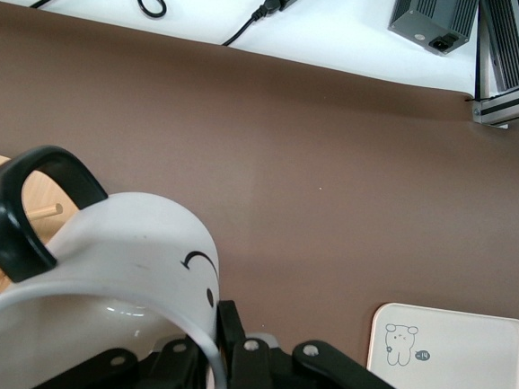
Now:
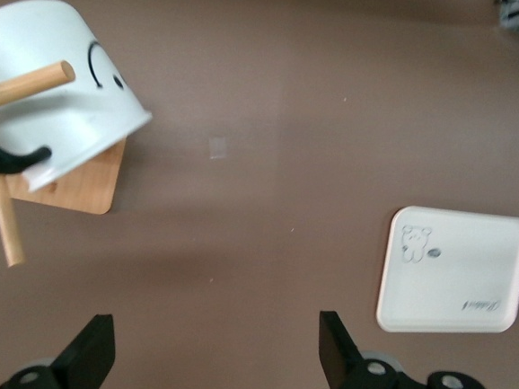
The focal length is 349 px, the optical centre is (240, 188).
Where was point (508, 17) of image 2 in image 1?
[481, 113]
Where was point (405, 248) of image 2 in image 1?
[389, 349]
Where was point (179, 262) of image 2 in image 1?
hidden
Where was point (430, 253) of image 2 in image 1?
[418, 356]
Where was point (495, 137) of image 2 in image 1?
[479, 229]
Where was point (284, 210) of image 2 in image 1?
[254, 304]
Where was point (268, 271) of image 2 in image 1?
hidden
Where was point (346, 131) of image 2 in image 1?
[321, 221]
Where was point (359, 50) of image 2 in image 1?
[334, 141]
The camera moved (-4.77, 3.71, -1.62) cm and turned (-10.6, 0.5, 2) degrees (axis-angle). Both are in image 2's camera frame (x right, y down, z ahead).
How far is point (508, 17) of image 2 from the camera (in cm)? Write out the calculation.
In image 1: (481, 113)
Lens distortion: small
Corrected for the turn = (481, 113) rotated by (10.6, -0.5, -2) degrees = (487, 33)
Disparity in x = 487 - 508 = -21 px
Pixels from centre = 487 - 240 = 247 px
Depth = (focal length × move right - pixels from centre × move ahead) / disparity = (349 × (-4.77) - 247 × (-1.62)) / (-21) = (-1664.73 - (-400.14)) / (-21) = -1264.59 / (-21) = 60.2 cm
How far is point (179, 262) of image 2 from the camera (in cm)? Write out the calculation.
In image 1: hidden, so can't triangulate
Depth by eye ≈ 50.9 cm
